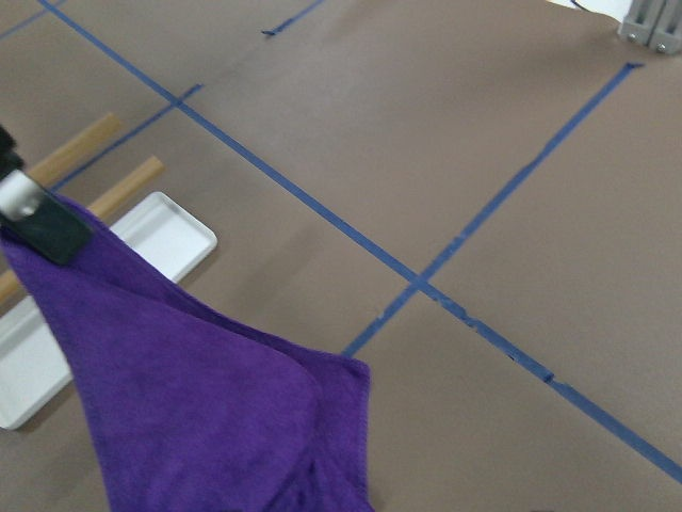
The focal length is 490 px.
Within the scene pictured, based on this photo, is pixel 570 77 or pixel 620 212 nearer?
pixel 620 212

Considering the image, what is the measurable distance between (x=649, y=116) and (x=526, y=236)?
0.202m

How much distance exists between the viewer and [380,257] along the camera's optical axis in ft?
1.552

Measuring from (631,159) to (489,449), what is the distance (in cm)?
32.1

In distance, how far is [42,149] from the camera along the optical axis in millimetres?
674

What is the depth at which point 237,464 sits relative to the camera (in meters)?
0.377

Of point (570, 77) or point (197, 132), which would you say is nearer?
point (570, 77)

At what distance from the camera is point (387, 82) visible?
62.1cm

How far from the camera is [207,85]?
0.689 metres

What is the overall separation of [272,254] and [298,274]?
1.57 inches

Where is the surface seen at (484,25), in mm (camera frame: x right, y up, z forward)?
(190, 304, 652)

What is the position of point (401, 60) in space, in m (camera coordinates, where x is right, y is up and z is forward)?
(0.078, 0.253, 0.641)

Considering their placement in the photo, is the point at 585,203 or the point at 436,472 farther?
the point at 585,203

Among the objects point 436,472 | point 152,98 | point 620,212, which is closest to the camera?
point 436,472

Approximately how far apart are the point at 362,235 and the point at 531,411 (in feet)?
0.722

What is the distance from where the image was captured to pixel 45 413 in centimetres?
44.4

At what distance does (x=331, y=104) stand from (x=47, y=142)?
0.403 metres

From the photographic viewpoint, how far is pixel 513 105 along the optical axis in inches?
21.98

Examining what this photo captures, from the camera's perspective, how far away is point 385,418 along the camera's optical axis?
1.272 ft

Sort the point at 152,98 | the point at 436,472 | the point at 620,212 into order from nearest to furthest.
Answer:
the point at 436,472
the point at 620,212
the point at 152,98

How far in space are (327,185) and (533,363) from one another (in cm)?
27.7

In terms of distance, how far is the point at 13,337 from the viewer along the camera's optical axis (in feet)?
1.628

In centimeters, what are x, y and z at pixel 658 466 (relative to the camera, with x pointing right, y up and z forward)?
(21.8, -14.6, 33.6)
